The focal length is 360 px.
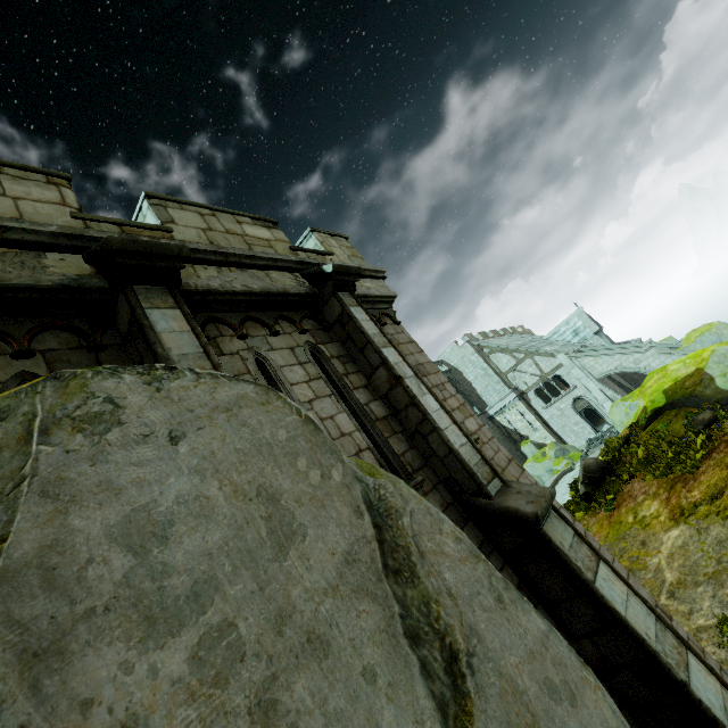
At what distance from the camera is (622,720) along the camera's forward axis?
6.12 feet

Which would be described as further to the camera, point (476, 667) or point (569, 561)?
point (569, 561)

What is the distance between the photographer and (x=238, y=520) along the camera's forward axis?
1.51 m

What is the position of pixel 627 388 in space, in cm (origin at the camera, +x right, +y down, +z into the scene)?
(2367, 220, 3272)

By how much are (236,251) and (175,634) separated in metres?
5.03

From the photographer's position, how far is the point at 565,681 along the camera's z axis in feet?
5.98

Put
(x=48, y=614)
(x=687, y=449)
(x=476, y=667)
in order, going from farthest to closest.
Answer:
1. (x=687, y=449)
2. (x=476, y=667)
3. (x=48, y=614)

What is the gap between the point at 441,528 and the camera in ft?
7.06

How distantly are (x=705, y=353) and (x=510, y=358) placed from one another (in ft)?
71.4

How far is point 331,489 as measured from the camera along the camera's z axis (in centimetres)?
191

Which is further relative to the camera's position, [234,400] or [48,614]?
[234,400]

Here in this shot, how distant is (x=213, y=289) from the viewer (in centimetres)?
469

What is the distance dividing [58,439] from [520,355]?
35705 millimetres

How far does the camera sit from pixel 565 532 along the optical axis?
461cm

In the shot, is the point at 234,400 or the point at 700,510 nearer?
the point at 234,400

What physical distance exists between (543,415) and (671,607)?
2684cm

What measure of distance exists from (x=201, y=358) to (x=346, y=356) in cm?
261

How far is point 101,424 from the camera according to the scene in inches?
58.4

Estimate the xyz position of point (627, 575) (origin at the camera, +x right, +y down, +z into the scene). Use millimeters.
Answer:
(4259, 3412, 5887)

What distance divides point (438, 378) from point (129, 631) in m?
6.42

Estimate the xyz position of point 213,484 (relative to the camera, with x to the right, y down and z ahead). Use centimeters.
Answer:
(-64, 51, 155)

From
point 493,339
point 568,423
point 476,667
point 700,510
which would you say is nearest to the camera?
point 476,667

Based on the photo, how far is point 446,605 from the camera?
1.76 metres
